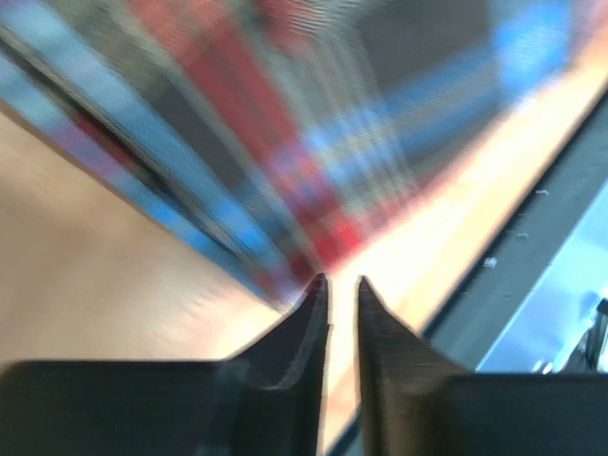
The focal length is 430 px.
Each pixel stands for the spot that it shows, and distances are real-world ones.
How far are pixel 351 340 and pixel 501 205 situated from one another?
14.4cm

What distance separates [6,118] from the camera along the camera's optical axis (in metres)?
0.10

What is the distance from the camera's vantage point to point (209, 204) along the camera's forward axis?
5.00 inches

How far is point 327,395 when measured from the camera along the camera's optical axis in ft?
0.79

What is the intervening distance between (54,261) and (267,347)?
68 millimetres

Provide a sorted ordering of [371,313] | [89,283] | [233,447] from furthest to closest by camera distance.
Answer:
[89,283], [371,313], [233,447]

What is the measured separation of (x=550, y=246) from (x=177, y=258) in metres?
0.36

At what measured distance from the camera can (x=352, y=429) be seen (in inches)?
11.22

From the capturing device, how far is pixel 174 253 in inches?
5.54

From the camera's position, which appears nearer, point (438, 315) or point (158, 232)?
point (158, 232)

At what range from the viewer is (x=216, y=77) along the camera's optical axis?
0.354ft

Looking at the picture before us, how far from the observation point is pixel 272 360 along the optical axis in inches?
3.07

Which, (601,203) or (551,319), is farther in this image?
(551,319)

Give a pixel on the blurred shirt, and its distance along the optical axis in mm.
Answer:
(263, 116), 121 mm

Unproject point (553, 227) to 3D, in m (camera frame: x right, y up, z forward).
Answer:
(0.222, 0.001, 0.365)

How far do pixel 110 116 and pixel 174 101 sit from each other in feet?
0.05

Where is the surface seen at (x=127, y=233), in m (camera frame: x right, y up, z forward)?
(-0.050, -0.002, 0.128)

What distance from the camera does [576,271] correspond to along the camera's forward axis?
1.612 feet
